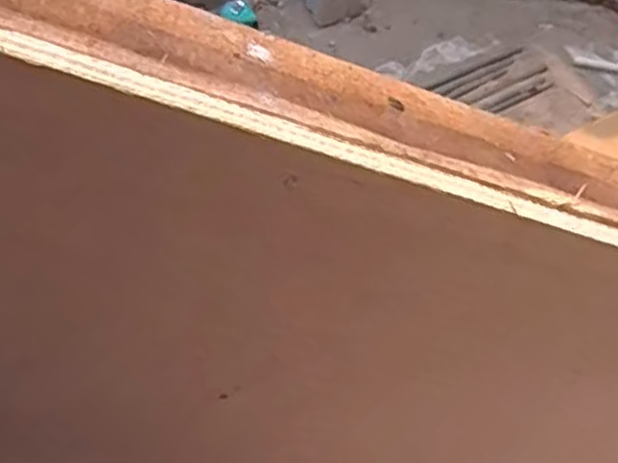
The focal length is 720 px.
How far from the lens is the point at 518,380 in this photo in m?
0.43

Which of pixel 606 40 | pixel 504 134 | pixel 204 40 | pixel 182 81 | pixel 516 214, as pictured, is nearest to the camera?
pixel 182 81

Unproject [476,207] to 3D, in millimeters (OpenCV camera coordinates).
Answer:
(71, -9, 319)

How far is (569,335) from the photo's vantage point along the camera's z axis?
406 millimetres

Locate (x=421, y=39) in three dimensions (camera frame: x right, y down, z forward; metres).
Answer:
(0.246, -0.424, 1.690)

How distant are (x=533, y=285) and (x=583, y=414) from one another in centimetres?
16.8

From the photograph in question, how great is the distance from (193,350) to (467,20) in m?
1.54

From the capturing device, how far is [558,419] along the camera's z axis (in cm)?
48.2

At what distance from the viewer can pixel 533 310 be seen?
38.2 cm

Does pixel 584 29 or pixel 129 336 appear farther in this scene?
pixel 584 29

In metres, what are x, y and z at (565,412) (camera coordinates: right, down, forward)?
(0.166, 0.119, 0.478)

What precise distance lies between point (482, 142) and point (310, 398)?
0.557ft

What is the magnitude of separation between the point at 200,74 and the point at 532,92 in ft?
4.40

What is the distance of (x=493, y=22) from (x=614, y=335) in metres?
1.43

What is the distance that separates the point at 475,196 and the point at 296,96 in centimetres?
8.8

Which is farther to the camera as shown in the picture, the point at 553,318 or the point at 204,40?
the point at 553,318

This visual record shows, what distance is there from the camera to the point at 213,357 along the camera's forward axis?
366 millimetres

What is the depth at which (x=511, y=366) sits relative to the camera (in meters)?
0.42

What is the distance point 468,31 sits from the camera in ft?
5.57

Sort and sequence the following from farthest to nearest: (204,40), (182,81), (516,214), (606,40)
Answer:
(606,40) > (516,214) > (204,40) > (182,81)

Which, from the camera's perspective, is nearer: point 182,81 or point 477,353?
point 182,81

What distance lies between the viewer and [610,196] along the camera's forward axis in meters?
0.38

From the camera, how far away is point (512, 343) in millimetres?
402
